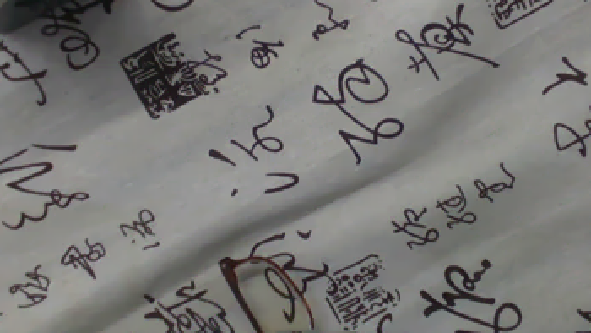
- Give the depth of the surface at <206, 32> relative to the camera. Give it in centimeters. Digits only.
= 34.5
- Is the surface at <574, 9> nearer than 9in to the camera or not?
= No
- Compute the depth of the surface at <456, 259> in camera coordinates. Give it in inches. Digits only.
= 13.9
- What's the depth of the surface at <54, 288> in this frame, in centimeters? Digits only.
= 36.1
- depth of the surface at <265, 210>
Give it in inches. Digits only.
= 13.8
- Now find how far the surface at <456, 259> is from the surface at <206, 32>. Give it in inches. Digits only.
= 6.1
